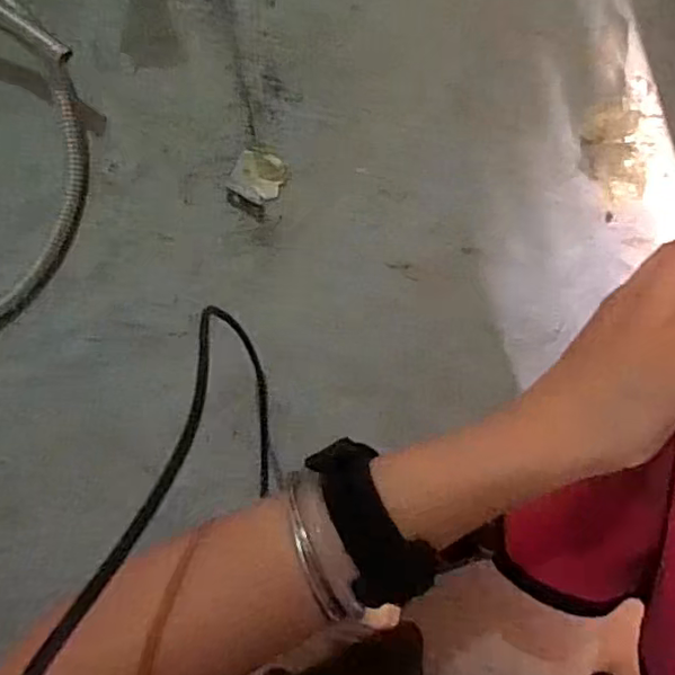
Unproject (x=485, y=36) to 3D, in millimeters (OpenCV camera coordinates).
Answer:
(114, -233, 477)

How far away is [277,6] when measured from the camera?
487 millimetres

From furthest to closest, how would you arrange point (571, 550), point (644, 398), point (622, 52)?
1. point (622, 52)
2. point (571, 550)
3. point (644, 398)

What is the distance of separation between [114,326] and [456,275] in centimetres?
27.1

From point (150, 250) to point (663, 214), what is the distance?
0.389 meters

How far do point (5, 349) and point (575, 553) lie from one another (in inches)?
17.28

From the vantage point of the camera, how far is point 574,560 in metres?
0.368

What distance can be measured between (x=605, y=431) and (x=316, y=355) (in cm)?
27.0

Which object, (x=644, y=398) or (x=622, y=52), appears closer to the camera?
(x=644, y=398)

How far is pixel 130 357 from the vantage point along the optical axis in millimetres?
525

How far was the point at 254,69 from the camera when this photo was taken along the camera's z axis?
19.34 inches

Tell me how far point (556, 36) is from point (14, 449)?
52.4 cm

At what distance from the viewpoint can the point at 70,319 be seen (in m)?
0.530

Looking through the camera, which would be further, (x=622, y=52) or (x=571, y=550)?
(x=622, y=52)

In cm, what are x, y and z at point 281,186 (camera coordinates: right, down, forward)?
(-4.4, -12.0, 50.0)

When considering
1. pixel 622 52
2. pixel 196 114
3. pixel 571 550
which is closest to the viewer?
pixel 571 550

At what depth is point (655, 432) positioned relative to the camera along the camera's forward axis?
0.253 m

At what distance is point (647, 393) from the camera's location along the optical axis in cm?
25.2

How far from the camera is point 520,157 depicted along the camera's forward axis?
0.478 metres

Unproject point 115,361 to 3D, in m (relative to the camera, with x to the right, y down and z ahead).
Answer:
(-0.175, 0.014, 0.528)

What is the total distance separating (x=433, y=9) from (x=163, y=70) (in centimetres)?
22.0

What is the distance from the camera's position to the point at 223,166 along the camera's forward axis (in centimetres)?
50.4
